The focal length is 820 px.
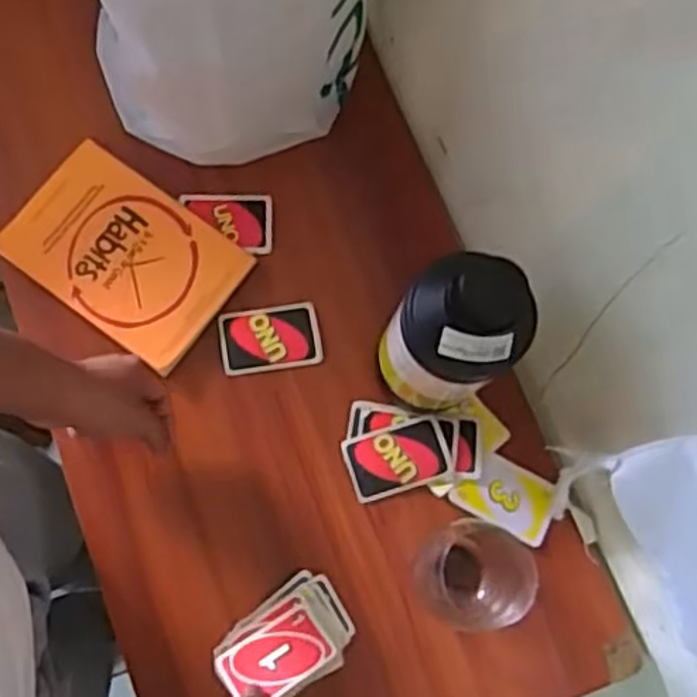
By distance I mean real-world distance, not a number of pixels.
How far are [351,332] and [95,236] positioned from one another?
0.248 metres

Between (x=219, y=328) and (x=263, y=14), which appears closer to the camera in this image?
(x=263, y=14)

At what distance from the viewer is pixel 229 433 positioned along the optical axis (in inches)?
27.82

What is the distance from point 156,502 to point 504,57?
0.429 m

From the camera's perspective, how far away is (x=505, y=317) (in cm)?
53.6

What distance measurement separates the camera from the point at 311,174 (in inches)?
30.88

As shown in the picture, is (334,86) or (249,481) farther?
(334,86)

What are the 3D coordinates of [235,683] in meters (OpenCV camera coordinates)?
(-0.088, 0.260, 0.630)

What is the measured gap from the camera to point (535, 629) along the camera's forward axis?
27.82 inches

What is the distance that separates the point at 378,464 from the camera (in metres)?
0.712

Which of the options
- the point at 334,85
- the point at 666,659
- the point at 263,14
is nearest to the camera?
the point at 263,14

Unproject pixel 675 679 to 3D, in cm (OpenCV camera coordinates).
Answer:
(26.4, 26.9, 69.1)

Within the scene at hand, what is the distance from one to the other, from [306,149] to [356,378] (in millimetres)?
225

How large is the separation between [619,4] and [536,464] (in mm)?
380

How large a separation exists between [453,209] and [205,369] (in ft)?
0.858

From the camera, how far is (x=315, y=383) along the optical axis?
73.2cm

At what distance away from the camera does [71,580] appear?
46.90 inches

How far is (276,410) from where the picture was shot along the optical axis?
0.720 m

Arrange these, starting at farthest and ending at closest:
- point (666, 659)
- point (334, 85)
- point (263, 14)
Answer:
1. point (334, 85)
2. point (666, 659)
3. point (263, 14)

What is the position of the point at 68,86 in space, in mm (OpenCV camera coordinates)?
(-261, -244, 752)

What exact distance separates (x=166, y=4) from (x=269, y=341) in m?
0.297

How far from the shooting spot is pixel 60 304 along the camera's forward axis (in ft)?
2.364

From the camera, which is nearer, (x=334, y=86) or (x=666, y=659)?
(x=666, y=659)
